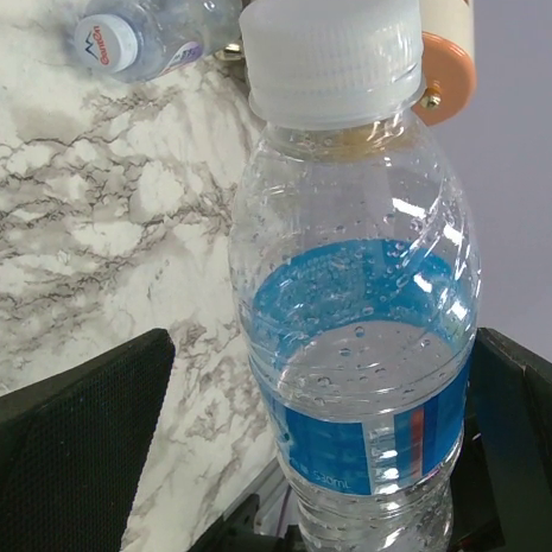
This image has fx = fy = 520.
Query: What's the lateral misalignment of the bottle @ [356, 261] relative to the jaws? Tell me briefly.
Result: Measured left/right from the fingertips, the bottle @ [356, 261] sits 10 mm to the right.
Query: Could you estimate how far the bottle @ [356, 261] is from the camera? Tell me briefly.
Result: From the lens, the bottle @ [356, 261] is about 102 mm away.
